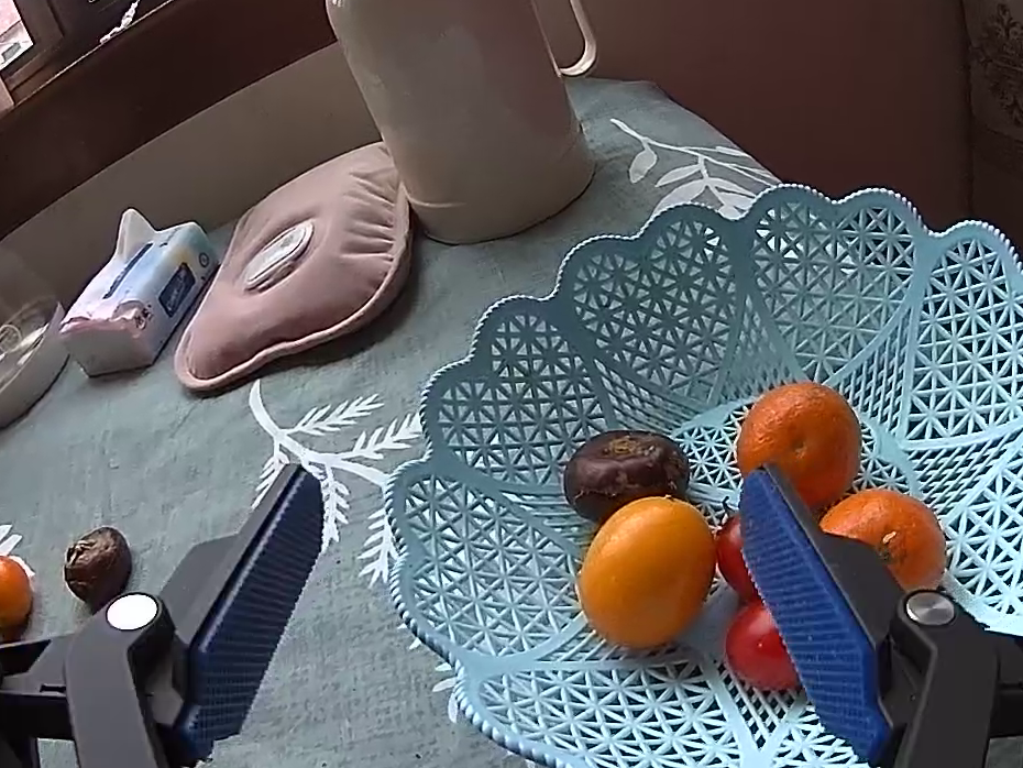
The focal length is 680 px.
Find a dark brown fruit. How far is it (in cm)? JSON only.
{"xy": [620, 464], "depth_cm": 20.4}
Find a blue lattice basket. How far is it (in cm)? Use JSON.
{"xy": [950, 350], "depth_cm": 19.8}
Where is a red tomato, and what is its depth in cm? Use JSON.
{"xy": [755, 648], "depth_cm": 14.9}
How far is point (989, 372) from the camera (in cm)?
18.2
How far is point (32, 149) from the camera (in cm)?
56.0
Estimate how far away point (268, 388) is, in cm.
35.4
